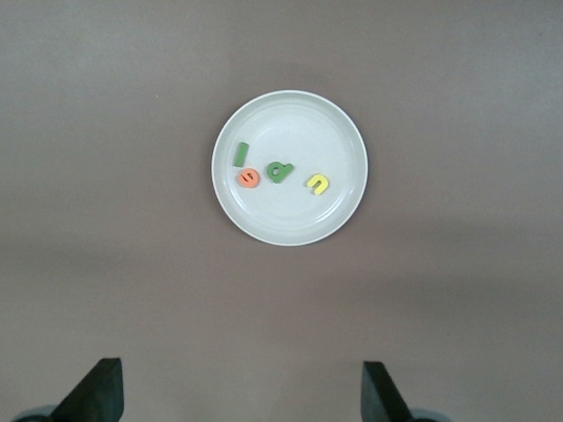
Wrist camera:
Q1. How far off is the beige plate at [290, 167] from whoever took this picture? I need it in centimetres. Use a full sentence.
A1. Along the camera's viewing axis, the beige plate at [290, 167] is 53.4 centimetres out.

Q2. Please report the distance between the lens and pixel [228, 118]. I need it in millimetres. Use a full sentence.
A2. Measured from the camera, pixel [228, 118] is 530 millimetres away.

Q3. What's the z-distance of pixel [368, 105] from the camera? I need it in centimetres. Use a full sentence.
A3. From where the picture was taken, pixel [368, 105] is about 52.4 centimetres away.

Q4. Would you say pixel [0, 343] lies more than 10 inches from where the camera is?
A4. Yes

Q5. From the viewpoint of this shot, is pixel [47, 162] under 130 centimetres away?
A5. Yes

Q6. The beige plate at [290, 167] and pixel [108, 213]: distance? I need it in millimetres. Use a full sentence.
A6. Going straight from the beige plate at [290, 167] to pixel [108, 213] covers 261 millimetres.

